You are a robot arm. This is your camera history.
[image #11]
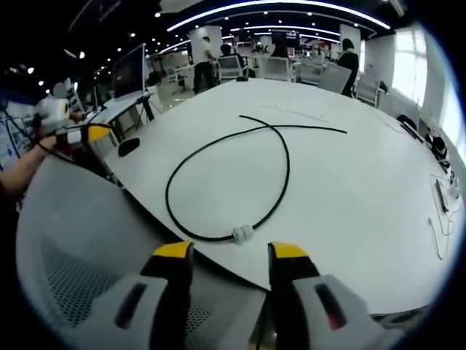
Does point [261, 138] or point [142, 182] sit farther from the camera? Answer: point [261, 138]
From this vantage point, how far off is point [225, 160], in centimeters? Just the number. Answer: 37.0
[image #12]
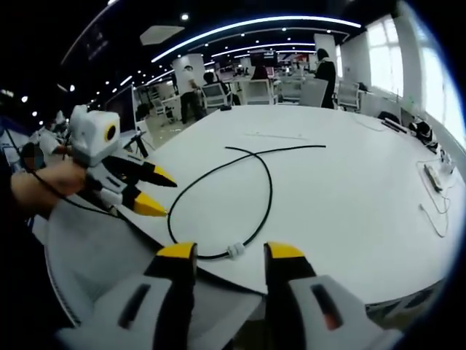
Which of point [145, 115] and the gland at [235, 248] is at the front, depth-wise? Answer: gland at [235, 248]
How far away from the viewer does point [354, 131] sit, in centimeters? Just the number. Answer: 57.7
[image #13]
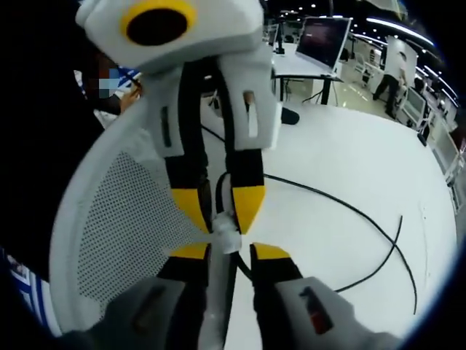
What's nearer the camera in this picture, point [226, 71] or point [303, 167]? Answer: point [226, 71]
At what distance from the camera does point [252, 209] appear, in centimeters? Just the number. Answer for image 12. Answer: 35.0
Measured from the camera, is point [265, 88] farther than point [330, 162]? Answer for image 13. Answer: No.
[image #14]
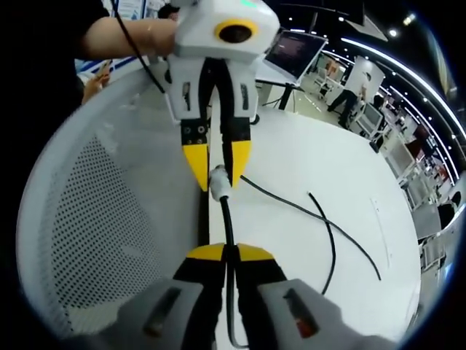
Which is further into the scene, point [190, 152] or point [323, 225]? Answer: point [323, 225]
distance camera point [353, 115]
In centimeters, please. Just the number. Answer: 254.7
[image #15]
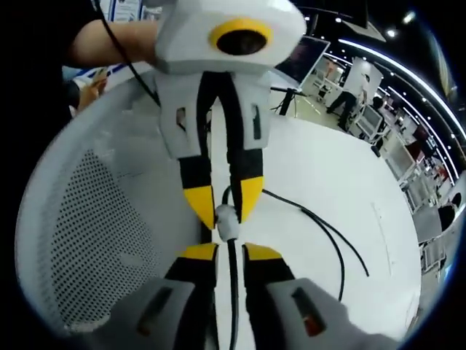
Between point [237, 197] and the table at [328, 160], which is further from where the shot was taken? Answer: table at [328, 160]
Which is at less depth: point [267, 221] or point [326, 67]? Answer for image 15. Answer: point [267, 221]
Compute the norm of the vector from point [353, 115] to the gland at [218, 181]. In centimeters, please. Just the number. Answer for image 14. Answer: 398.3
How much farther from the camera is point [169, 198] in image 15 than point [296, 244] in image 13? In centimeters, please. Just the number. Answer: 4.9
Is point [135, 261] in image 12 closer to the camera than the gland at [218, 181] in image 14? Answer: No.
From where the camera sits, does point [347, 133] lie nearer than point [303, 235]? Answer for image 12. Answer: No.
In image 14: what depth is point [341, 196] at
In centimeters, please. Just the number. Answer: 36.9
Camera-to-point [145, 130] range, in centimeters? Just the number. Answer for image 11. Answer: 57.9
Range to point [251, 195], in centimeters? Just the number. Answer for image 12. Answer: 38.6
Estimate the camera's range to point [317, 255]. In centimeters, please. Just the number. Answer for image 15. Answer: 25.5
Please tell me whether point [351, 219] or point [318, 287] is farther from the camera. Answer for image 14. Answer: point [351, 219]
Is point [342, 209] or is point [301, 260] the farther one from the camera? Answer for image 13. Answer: point [342, 209]
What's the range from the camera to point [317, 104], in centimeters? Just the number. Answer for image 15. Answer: 348.6
